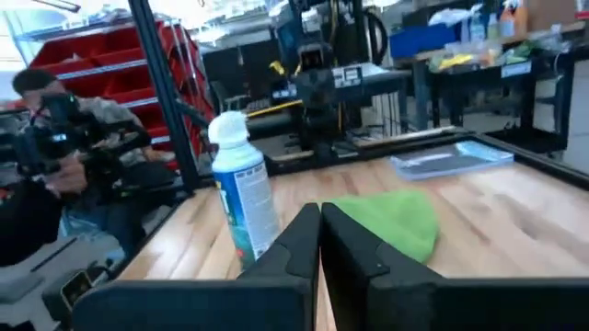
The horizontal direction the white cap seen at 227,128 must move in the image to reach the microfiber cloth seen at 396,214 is right.
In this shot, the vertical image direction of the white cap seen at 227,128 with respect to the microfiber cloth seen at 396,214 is up.
